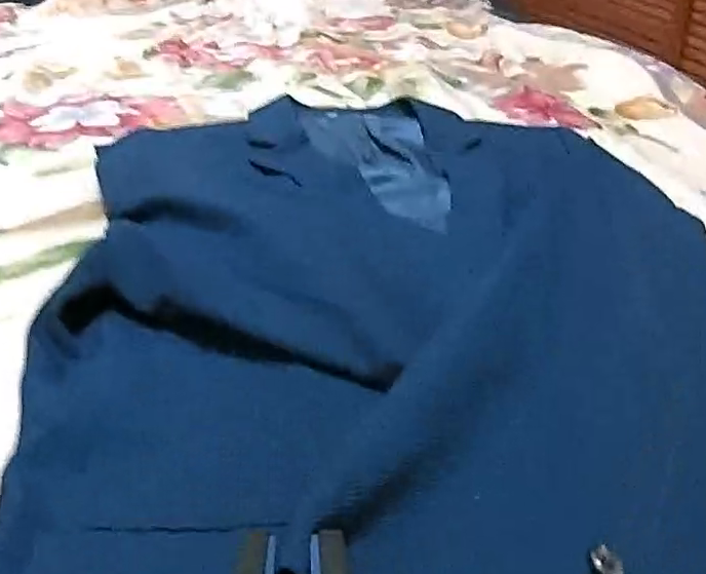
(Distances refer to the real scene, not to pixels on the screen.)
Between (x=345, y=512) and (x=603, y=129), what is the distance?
2.021 ft

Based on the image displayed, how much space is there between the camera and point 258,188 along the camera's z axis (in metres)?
0.396

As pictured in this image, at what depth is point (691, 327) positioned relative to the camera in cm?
31.9

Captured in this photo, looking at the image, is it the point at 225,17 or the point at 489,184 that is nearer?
the point at 489,184

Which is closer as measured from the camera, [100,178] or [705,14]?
[100,178]

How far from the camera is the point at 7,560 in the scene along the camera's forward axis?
0.171 meters

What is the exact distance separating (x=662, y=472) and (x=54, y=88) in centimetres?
73.0

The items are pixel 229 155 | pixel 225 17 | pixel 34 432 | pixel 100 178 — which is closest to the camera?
pixel 34 432

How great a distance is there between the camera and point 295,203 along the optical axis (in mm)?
377

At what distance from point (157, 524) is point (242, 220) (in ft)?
0.586

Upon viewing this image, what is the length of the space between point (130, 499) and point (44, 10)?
4.468ft

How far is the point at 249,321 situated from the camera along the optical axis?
0.930 feet

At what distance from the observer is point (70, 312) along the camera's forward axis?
0.284 meters

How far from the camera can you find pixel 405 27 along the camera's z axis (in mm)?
1113

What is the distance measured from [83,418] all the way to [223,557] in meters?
0.089

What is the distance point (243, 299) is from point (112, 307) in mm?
68

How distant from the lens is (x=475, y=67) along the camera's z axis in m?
0.871

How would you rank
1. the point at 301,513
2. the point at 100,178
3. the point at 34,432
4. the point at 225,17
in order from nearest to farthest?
the point at 301,513
the point at 34,432
the point at 100,178
the point at 225,17

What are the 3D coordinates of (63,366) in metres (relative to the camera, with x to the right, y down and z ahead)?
(-0.129, 0.032, 0.261)

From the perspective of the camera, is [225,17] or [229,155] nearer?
[229,155]

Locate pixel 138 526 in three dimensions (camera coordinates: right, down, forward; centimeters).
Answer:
(-7.2, 7.9, 19.3)

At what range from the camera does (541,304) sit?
1.022 ft

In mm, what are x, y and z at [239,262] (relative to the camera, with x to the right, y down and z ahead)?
(-56, -13, 313)
